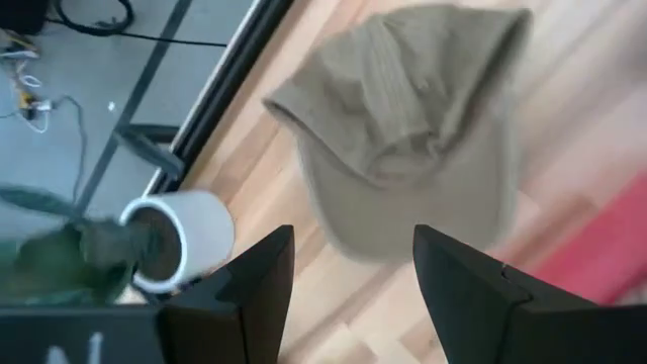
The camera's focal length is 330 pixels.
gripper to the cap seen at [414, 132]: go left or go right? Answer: right
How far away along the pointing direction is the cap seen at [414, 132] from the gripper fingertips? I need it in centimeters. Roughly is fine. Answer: 17 cm
